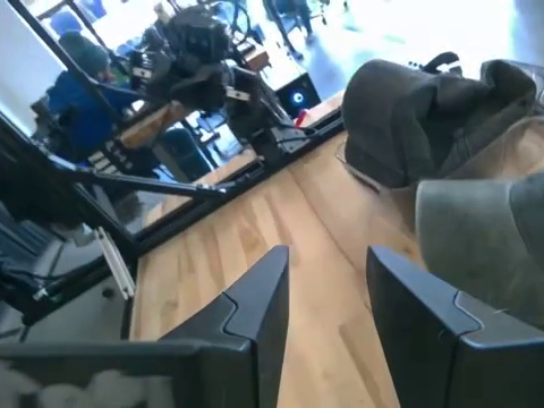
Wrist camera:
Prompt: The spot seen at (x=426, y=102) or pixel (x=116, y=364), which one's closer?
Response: Pixel (x=116, y=364)

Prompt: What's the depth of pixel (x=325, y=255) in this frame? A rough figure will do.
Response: 54cm

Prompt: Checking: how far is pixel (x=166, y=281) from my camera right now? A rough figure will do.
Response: 70cm

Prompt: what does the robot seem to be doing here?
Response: reaching toward a fabric item, maybe a bag or clothing

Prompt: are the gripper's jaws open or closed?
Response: open

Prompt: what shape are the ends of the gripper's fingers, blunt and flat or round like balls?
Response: blunt and flat

